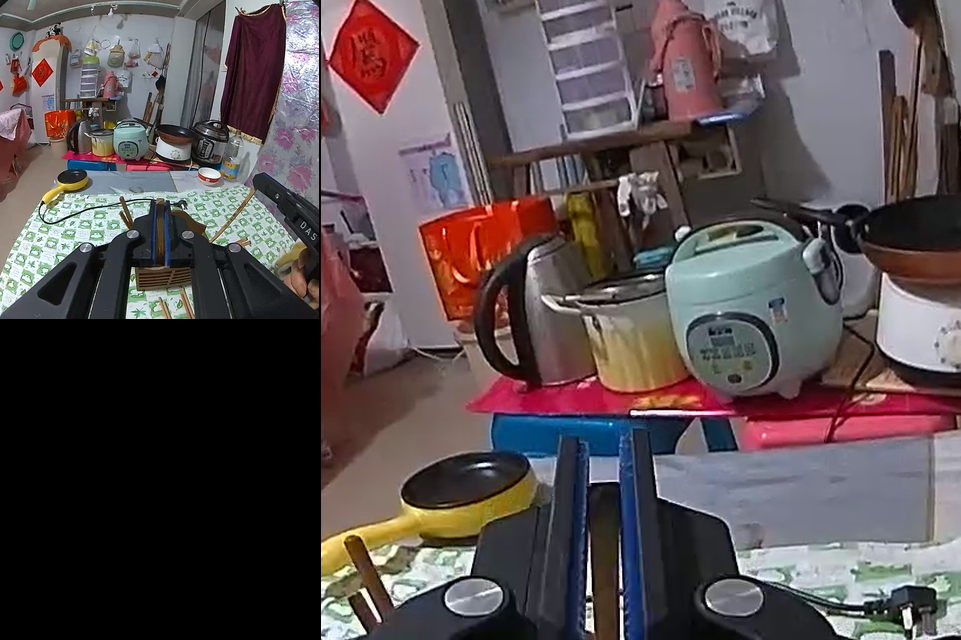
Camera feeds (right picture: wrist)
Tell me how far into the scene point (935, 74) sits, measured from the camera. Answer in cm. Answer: Somewhere near 201.1 centimetres.
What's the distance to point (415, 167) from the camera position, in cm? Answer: 248.7 centimetres, roughly.
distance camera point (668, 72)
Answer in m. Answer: It's roughly 2.026 metres from the lens.
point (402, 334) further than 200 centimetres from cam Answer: Yep.
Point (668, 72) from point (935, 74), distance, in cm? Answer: They're about 83.7 centimetres apart.
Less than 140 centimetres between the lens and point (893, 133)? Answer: Nope.
